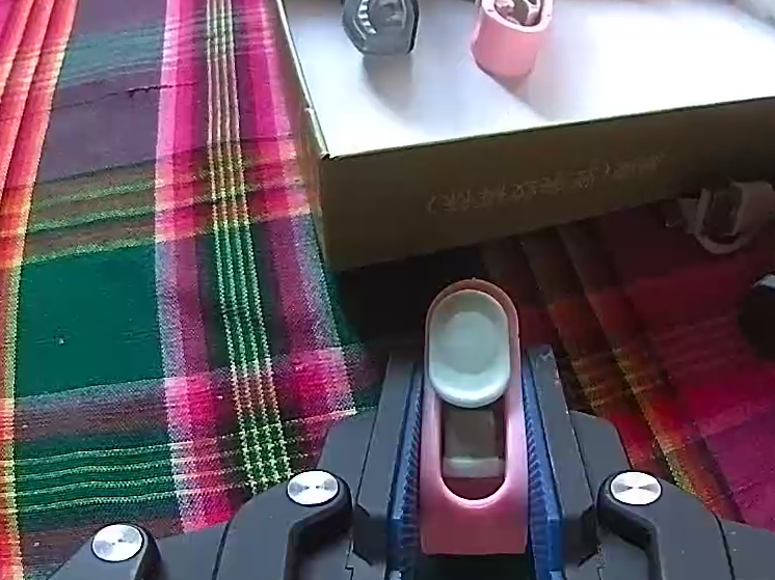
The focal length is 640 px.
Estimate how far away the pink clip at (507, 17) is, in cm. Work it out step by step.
Real span ≈ 2.1 cm
Edges: (477, 7), (547, 31)
Span in pixels = √((547 - 477)² + (31 - 7)²) = 74 px
Distance from the camera = focal length · real span / span in pixels = 640 · 2.1 / 74 = 18.2 cm
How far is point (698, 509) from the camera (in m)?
0.073
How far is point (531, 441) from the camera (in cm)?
9.4
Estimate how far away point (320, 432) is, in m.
0.119
